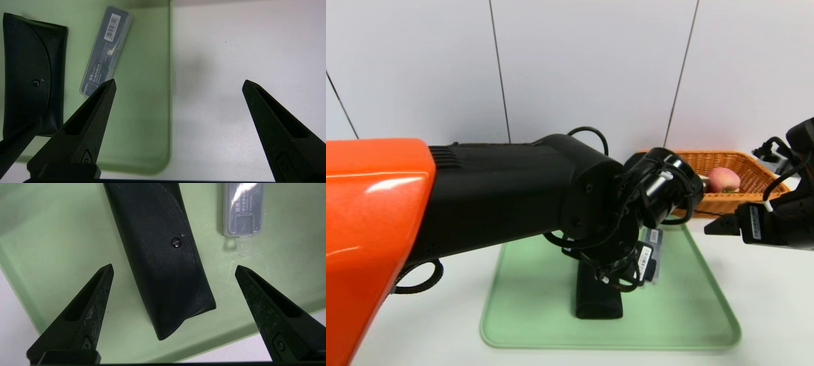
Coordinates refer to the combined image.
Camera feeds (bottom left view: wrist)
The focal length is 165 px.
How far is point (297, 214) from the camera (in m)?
0.171
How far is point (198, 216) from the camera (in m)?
0.179
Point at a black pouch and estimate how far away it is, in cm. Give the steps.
Pixel: (163, 259)
Edges: (129, 262), (194, 241)
Span in the image = sqrt((194 - 129)^2 + (262 - 241)^2) = 68 px
True span ≈ 6.6 cm
Depth = focal length * true span / span in the image = 165 * 6.6 / 68 = 16.0 cm
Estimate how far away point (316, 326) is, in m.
0.069
